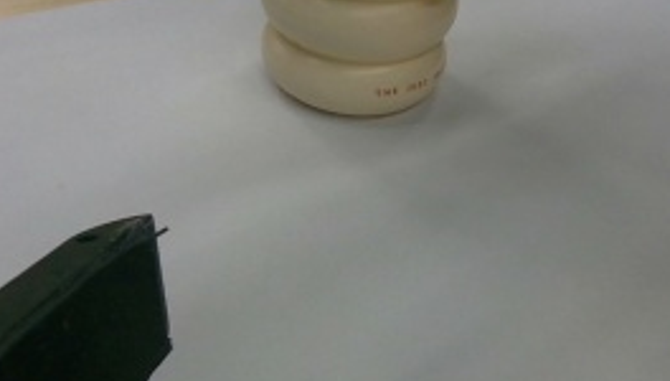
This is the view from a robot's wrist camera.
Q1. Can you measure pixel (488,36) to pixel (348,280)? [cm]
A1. 23.6

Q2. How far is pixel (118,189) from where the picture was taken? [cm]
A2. 25.4

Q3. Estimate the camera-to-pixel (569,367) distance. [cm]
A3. 19.7

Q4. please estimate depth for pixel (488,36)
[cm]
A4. 37.9

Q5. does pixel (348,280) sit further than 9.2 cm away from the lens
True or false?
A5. True

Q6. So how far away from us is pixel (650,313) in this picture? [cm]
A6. 21.5

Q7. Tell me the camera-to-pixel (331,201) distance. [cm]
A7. 25.4

